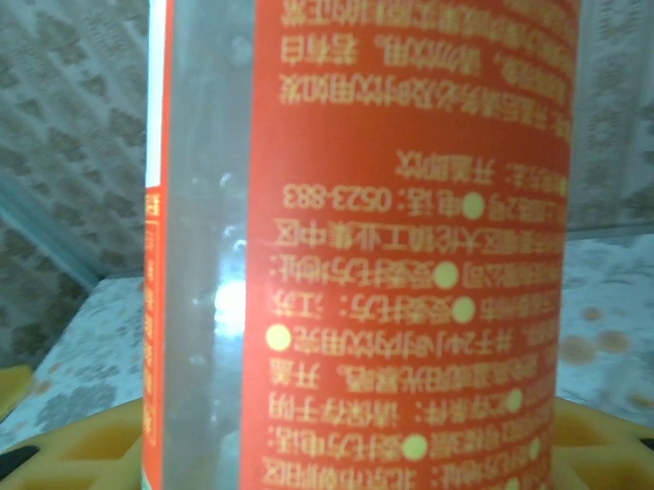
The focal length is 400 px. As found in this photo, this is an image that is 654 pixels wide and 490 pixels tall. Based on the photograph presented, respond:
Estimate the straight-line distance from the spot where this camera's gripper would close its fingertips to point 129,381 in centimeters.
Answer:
67.1

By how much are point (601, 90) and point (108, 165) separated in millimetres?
723

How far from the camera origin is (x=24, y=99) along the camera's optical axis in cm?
60.7

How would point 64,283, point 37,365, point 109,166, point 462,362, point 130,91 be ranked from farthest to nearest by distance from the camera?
point 64,283 → point 37,365 → point 109,166 → point 130,91 → point 462,362

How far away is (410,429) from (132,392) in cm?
69.7

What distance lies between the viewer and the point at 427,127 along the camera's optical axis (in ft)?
0.156

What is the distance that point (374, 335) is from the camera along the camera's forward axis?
0.048 metres

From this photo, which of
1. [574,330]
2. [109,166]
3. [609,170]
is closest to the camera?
[574,330]

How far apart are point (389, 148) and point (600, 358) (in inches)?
19.90

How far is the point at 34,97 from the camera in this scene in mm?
600

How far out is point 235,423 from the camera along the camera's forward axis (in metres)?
0.050

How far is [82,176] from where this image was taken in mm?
708

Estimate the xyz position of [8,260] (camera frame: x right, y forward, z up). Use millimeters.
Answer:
(-632, 776, -32)

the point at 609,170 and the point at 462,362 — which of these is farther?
the point at 609,170

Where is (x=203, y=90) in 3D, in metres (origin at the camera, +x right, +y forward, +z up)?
(-0.017, 0.052, 0.020)

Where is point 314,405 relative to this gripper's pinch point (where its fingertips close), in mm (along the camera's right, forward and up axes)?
(-3, -45, 16)

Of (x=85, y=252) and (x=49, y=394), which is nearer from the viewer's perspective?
(x=49, y=394)

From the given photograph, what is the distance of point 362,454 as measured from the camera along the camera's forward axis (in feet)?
0.159

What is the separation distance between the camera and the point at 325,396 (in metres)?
0.048

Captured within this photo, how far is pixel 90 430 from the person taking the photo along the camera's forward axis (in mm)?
66

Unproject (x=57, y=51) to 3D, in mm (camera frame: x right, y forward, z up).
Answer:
(-370, 535, 262)

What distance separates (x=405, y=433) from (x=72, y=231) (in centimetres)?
97.1

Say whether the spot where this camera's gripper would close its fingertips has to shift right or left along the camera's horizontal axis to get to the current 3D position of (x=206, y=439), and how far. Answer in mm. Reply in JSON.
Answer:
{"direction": "left", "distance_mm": 17}

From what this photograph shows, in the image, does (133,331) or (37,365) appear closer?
(133,331)

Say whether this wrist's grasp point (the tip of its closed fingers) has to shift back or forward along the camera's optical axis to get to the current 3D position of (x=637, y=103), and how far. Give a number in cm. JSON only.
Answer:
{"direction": "forward", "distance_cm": 35.0}

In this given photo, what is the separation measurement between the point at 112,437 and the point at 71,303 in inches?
38.94

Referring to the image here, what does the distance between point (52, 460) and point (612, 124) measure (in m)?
0.578
